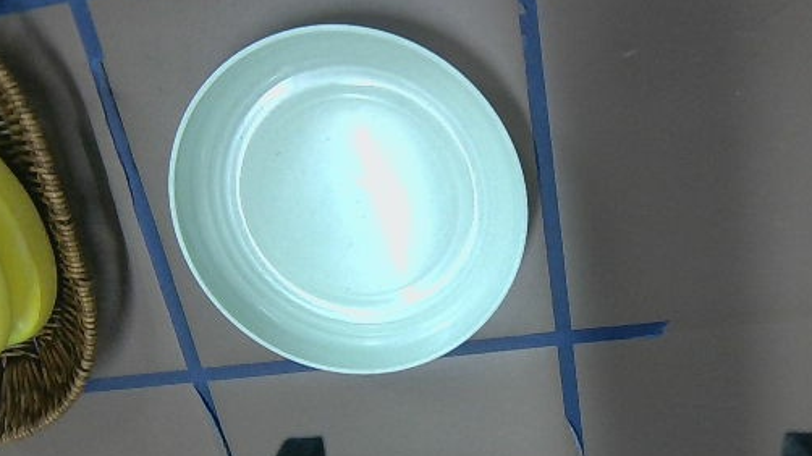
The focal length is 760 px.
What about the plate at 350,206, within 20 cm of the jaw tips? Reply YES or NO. NO.
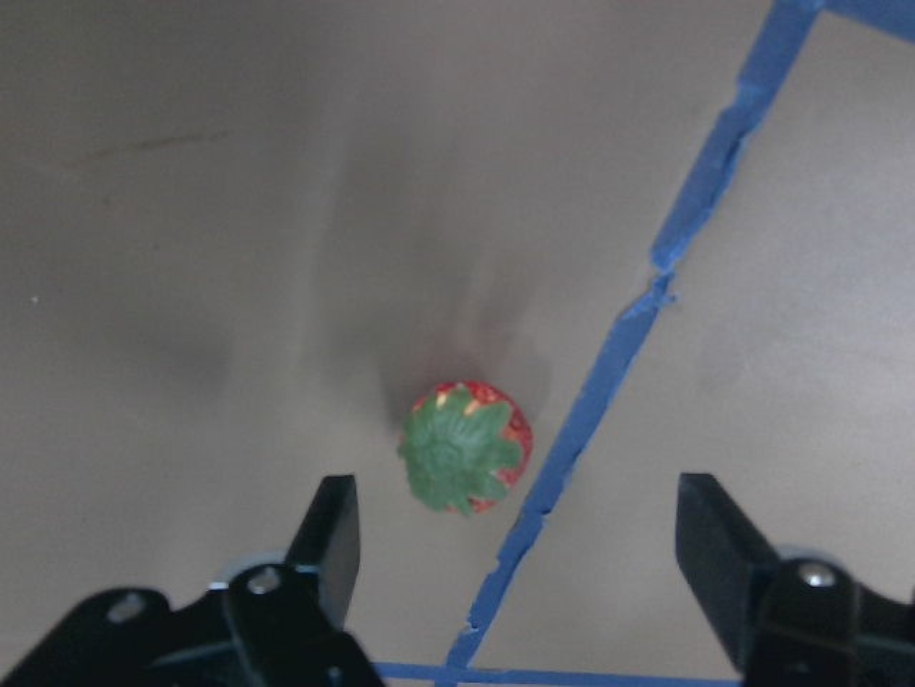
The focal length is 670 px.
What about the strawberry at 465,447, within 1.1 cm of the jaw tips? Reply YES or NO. NO.
